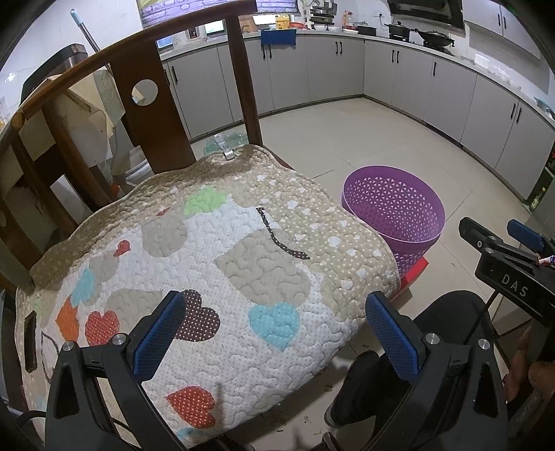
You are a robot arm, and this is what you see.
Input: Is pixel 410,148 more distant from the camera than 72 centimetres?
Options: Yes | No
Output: Yes
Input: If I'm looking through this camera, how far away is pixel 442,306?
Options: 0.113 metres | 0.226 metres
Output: 0.226 metres
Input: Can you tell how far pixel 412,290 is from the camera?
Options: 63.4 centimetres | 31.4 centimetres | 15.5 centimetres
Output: 63.4 centimetres
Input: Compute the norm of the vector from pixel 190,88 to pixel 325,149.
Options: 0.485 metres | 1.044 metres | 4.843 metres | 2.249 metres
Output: 1.044 metres
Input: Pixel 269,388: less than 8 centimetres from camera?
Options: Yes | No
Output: No
